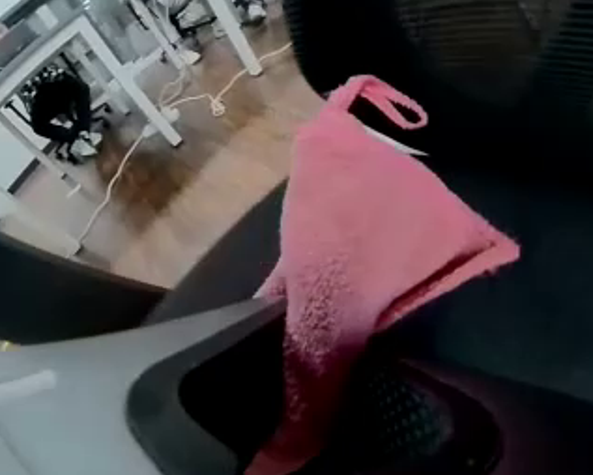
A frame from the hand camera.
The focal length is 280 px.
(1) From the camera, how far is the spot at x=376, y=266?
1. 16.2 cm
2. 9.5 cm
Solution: 2. 9.5 cm
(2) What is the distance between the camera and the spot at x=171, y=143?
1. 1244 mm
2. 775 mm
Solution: 1. 1244 mm
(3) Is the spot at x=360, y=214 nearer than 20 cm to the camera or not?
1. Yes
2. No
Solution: 1. Yes
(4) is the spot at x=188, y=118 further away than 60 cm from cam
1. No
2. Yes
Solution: 2. Yes
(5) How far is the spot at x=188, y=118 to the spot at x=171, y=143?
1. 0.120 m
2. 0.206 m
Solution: 2. 0.206 m
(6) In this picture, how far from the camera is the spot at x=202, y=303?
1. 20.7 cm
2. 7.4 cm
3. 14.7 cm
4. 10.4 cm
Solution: 3. 14.7 cm
